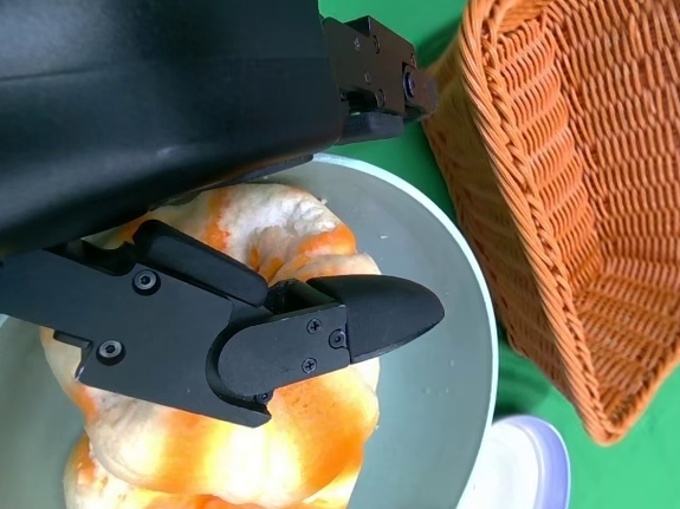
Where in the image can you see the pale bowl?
(440, 337)

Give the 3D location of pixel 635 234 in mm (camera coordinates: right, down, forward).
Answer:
(241, -16, 366)

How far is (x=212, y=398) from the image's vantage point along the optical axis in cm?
10.6

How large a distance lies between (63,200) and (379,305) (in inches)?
3.36

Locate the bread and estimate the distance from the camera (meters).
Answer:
(264, 443), 0.133 meters

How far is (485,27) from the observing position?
191mm

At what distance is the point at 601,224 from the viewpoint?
1.233 ft

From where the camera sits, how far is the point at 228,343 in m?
0.105

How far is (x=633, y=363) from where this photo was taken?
33.1cm

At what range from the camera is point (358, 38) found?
5.05 inches

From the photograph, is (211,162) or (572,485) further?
(572,485)

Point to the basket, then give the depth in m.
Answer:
(594, 182), 0.359 m

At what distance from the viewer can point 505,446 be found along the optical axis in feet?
1.212

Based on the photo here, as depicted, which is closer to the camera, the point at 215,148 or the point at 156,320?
the point at 215,148

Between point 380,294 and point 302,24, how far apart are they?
0.072 m

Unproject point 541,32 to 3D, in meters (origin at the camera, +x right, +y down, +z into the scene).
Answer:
(0.137, -0.151, 0.310)

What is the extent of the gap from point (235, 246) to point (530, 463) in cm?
35.8

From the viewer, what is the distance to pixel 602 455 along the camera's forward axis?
46.0 centimetres

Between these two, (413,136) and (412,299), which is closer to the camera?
(412,299)
